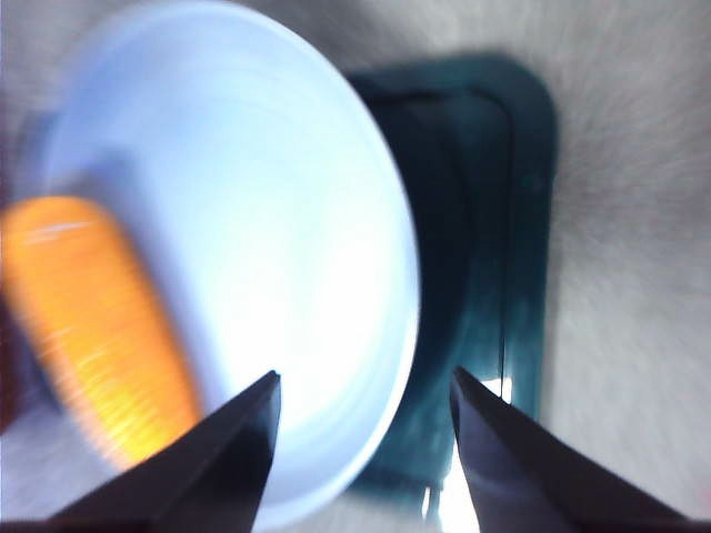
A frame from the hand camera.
light-blue plate (x, y) ... (278, 221)
the bumpy orange-yellow corn camera distance ... 7.9 inches
camera depth of the spot at (128, 48) ... 7.7 inches
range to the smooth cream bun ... no smooth cream bun in view
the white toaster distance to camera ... not found
